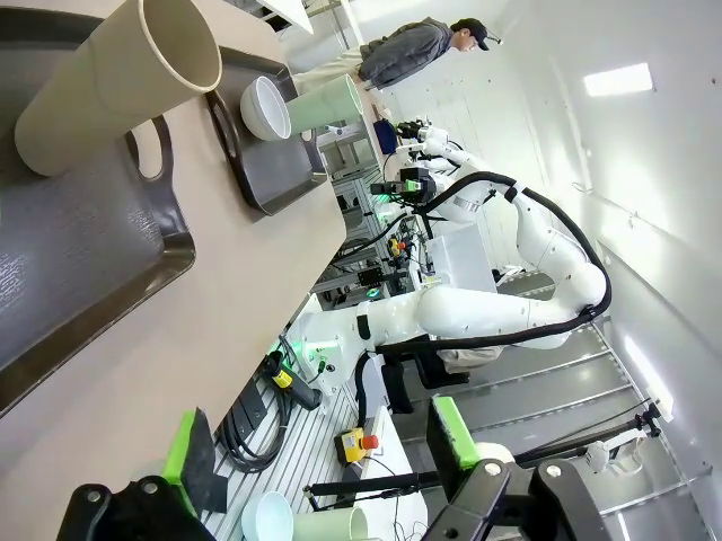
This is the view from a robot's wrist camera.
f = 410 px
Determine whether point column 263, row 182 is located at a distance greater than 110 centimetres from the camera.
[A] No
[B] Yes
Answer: A
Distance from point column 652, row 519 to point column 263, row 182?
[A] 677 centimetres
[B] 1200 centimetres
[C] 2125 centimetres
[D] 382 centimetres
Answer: D
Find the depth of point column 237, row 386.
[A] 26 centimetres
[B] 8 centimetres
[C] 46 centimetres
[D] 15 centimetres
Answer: C
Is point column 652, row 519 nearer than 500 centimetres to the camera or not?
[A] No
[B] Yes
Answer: B
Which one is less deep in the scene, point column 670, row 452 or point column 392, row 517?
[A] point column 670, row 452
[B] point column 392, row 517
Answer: B
